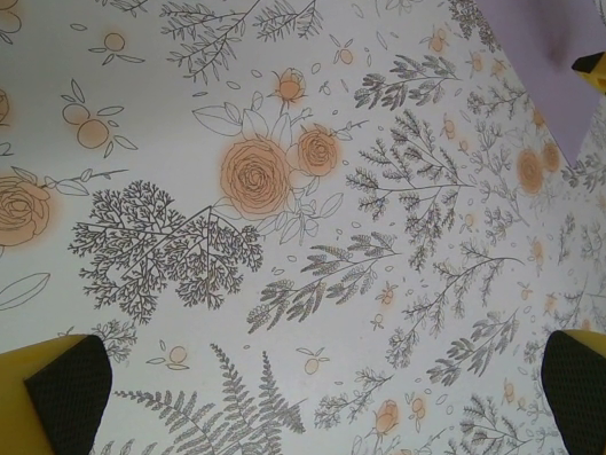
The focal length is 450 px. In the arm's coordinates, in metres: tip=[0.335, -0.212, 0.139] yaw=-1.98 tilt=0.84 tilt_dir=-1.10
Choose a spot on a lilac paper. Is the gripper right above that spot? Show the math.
Lilac paper: pixel (544, 28)
Where the gripper would land: (156, 308)
Offset right in the image: about 0.346 m
Offset up in the image: about 0.234 m
Image right, in the arm's axes = (cos(yaw), sin(yaw)) = (cos(-1.98), sin(-1.98)) = (-0.398, -0.917)
Image up, in the arm's axes = (-sin(yaw), cos(yaw)) = (0.917, -0.398)
Move = offset right * image right + offset up * image up = 0.346 * (-0.398, -0.917) + 0.234 * (0.917, -0.398) = (0.077, -0.410) m
Goal = tip + move = (0.335, -0.212) + (0.077, -0.410) = (0.412, -0.622) m
Length of the move = sqrt(0.077^2 + (-0.410)^2) = 0.417 m
Lined up (within 0.02 m)? 0.417 >= 0.02, so no
